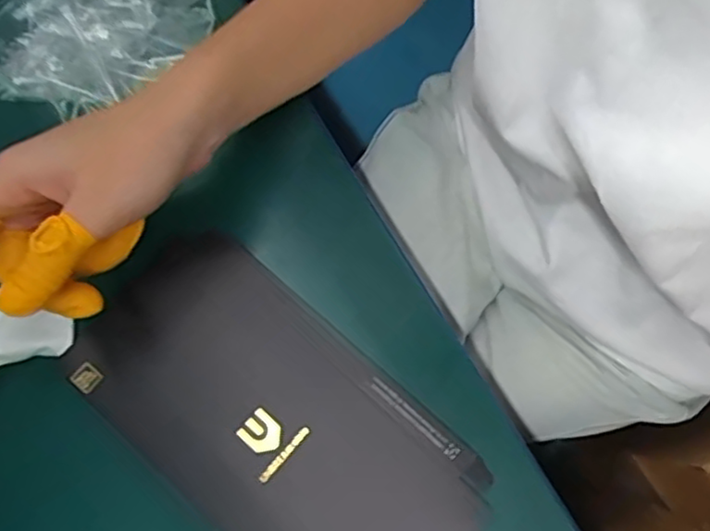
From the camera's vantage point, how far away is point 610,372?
507mm

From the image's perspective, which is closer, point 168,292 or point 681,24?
point 681,24

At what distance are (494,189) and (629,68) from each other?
198 mm

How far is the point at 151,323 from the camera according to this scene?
39.4 centimetres

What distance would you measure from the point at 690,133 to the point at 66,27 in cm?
35.9

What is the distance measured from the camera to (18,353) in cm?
37.5

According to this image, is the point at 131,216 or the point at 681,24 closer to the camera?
the point at 681,24

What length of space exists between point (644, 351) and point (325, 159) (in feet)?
0.882

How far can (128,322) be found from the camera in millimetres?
389

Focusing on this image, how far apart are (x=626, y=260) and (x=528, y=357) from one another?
114 mm

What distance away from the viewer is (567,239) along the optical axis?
1.505 ft

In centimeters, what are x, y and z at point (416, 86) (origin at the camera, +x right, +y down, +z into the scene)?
(5.5, -16.1, 60.1)

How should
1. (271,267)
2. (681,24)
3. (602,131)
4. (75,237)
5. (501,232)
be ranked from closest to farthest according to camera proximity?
1. (681,24)
2. (75,237)
3. (602,131)
4. (271,267)
5. (501,232)

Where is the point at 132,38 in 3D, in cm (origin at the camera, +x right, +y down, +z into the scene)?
(-13.5, -13.9, 42.1)

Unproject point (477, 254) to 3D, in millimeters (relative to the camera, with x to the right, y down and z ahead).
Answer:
(95, -8, 515)

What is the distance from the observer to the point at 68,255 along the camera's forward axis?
11.97 inches

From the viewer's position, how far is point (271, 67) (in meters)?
0.364

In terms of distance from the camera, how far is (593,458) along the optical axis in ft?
2.491

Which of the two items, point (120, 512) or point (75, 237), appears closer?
point (75, 237)

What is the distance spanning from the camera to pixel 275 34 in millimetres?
364

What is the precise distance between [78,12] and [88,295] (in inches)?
7.98

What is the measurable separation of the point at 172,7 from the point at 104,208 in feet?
0.621

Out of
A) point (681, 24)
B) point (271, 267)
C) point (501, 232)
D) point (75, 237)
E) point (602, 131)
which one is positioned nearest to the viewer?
point (681, 24)
